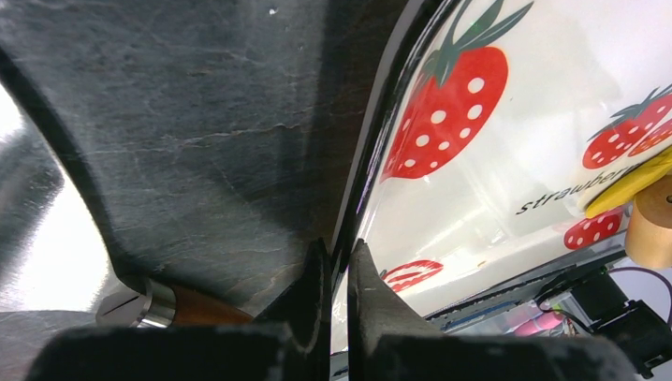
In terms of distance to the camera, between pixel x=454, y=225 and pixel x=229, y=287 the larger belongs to pixel x=454, y=225.
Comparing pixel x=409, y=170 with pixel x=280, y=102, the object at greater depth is pixel x=409, y=170.
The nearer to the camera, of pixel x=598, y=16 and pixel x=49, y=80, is pixel x=49, y=80.
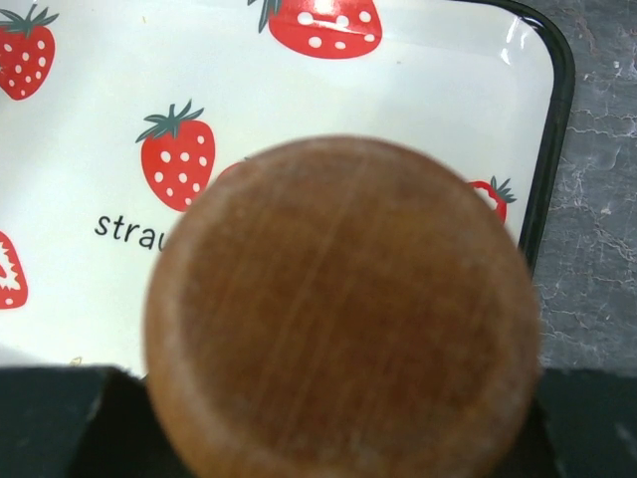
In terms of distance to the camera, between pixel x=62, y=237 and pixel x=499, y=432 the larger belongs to pixel x=62, y=237.
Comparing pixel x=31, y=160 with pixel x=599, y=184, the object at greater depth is pixel x=31, y=160.
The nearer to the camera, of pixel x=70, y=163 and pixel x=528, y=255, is pixel x=528, y=255.
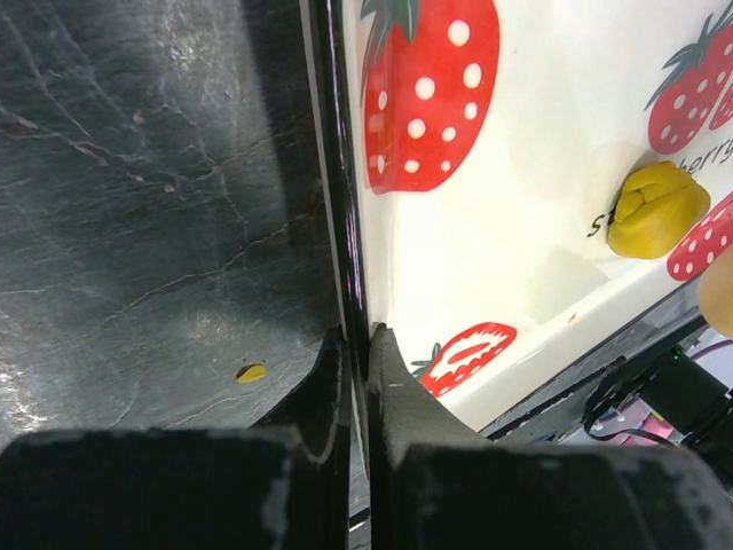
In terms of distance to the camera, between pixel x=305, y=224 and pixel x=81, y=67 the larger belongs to pixel x=305, y=224.
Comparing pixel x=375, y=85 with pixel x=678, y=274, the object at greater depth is pixel x=678, y=274.
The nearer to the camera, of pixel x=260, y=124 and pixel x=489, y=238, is pixel x=260, y=124.
